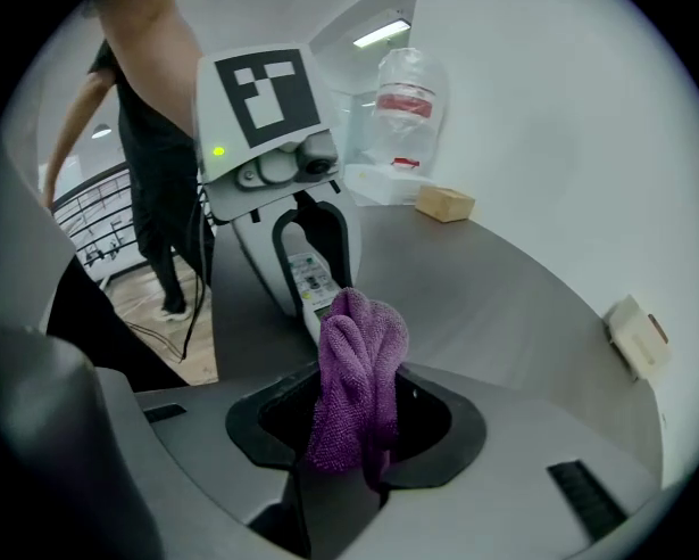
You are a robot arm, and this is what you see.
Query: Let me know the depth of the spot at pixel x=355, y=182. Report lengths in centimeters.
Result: approximately 63.6 centimeters
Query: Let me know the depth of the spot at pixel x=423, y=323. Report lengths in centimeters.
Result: approximately 17.7 centimeters
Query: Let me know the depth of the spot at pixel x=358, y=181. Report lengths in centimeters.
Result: approximately 61.9 centimeters
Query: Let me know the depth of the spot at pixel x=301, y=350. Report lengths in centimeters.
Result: approximately 14.1 centimeters
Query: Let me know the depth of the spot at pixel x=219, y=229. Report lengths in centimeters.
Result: approximately 28.4 centimeters
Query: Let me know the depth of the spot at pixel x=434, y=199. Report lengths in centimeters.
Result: approximately 45.2 centimeters
